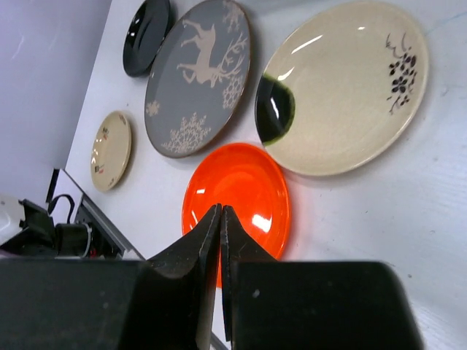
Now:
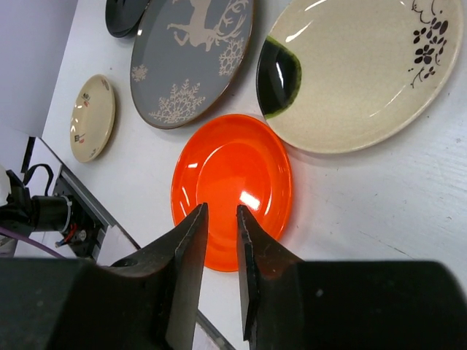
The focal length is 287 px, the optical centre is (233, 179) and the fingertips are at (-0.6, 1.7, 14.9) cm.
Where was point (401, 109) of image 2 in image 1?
[382, 133]
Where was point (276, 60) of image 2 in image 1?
[271, 94]
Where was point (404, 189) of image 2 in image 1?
[391, 206]
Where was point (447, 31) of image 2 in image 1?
[416, 64]
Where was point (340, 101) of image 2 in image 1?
[329, 128]
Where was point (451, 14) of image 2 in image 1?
[417, 50]
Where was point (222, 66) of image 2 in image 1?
[225, 100]
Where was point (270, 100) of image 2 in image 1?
[267, 129]
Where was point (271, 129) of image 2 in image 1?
[269, 155]
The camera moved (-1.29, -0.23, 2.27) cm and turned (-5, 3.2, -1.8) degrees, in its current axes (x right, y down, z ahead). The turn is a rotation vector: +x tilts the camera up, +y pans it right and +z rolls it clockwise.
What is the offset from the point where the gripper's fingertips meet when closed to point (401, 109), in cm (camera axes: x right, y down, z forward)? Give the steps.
Same point in image 1: (382, 133)
Lens distortion: small
Corrected for the turn = (382, 133) rotated by (5, -3.2, 1.8) degrees = (366, 113)
Parallax in x = 366 - 401 = -35 px
Pixels from centre = 366 - 233 = 133 px
Depth = (focal length * move right - pixels from centre * move ahead) / parallax = (287 * (-1.29) - 133 * 2.27) / (-35) = (-370.23 - 301.91) / (-35) = -672.14 / (-35) = 19.2 cm
Right of the camera ~ 11.4 cm
Down from the camera ~ -4.8 cm
From the fingertips = (right, down, depth) - fingertips = (11.4, -4.8, 19.2) - (-0.6, 1.7, 14.9) = (12.0, -6.5, 4.3) cm
Between the fingers? no
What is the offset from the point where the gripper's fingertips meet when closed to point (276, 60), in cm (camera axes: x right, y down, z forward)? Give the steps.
Same point in image 1: (271, 94)
Lens distortion: small
Corrected for the turn = (271, 94) rotated by (5, -3.2, 1.8) degrees = (259, 68)
Parallax in x = 259 - 276 = -17 px
Pixels from centre = 259 - 233 = 26 px
Depth = (focal length * move right - pixels from centre * move ahead) / parallax = (287 * (-1.29) - 26 * 2.27) / (-17) = (-370.23 - 59.02) / (-17) = -429.25 / (-17) = 25.2 cm
Right of the camera = (x - centre x) * depth / focal length = (276 - 233) * 25.2 / 287 = 3.8 cm
Down from the camera = (y - centre y) * depth / focal length = (60 - 179) * 25.2 / 287 = -10.4 cm
From the fingertips = (right, down, depth) - fingertips = (3.8, -10.4, 25.2) - (-0.6, 1.7, 14.9) = (4.4, -12.1, 10.3) cm
Between the fingers? no
